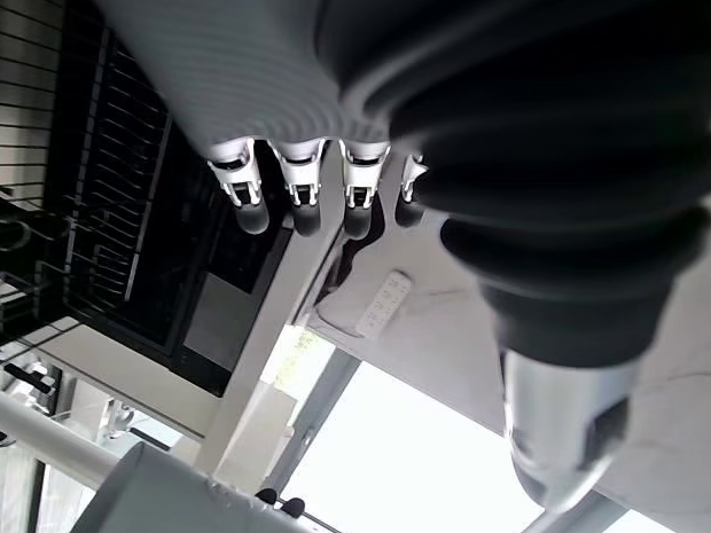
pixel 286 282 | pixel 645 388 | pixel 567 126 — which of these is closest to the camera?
pixel 567 126

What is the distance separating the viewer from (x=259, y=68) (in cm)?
7.1

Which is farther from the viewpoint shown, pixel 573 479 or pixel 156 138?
pixel 156 138

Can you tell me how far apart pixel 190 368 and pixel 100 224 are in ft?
0.838

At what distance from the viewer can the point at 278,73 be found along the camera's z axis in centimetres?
7.2

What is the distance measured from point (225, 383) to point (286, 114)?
0.581 meters

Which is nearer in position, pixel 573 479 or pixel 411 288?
pixel 573 479

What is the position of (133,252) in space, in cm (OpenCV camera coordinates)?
(-32.8, -2.0, 54.3)

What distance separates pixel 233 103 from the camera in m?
0.085

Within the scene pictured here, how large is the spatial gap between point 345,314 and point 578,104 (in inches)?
33.43

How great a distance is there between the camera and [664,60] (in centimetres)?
4.0

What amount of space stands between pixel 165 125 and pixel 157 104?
25mm

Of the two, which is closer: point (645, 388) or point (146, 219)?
point (146, 219)

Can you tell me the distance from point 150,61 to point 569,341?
0.095 metres

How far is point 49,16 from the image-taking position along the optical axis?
1.476 ft

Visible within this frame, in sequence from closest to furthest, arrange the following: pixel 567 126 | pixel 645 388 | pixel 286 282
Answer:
pixel 567 126
pixel 286 282
pixel 645 388

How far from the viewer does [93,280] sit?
1.859 feet

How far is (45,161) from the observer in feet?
1.692

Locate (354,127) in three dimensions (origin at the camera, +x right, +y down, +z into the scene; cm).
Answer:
(0.0, -3.3, 8.8)

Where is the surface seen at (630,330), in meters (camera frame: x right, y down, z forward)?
(0.044, 0.010, 0.057)

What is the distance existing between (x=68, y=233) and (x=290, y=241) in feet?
1.180

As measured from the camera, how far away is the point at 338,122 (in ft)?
0.287

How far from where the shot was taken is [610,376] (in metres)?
0.063
